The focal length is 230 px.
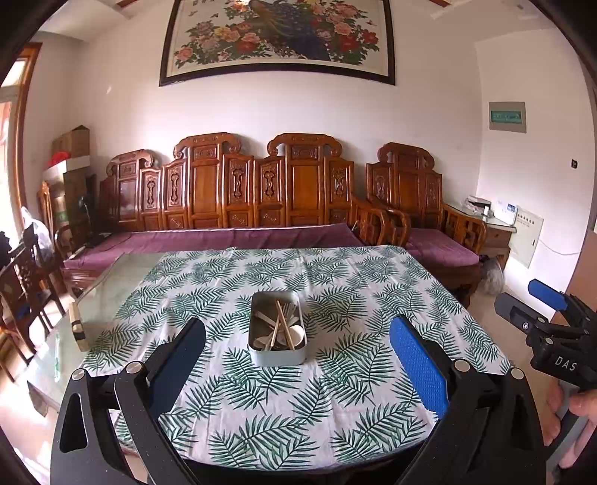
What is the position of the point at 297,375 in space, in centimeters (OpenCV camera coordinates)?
(-0.1, 24.9, 42.4)

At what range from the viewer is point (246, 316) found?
23.01 inches

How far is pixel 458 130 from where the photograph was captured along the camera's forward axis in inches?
57.58

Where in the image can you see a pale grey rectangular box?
(278, 350)

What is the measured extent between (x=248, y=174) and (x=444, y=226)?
1574 mm

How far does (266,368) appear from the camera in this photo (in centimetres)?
44.0

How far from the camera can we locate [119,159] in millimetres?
1332

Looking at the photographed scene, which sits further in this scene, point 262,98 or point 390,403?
point 262,98

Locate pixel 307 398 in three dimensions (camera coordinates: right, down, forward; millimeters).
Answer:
(18, 273, 374)

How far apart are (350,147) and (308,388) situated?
5.182ft

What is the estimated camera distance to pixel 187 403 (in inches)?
13.16

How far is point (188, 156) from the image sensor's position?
4.635ft

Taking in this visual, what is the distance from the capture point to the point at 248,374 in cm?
42.1

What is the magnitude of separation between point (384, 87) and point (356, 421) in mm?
1949

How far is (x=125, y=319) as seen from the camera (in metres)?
0.513

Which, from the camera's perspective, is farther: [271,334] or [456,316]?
[456,316]

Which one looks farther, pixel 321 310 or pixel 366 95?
pixel 366 95

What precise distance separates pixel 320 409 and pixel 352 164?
1537mm

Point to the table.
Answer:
(335, 284)
